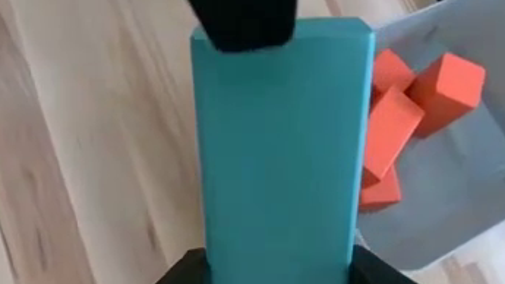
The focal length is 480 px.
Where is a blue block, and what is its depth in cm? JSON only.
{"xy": [281, 97], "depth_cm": 8.2}
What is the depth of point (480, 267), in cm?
33.9
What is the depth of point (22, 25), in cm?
32.0
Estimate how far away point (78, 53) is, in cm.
32.2
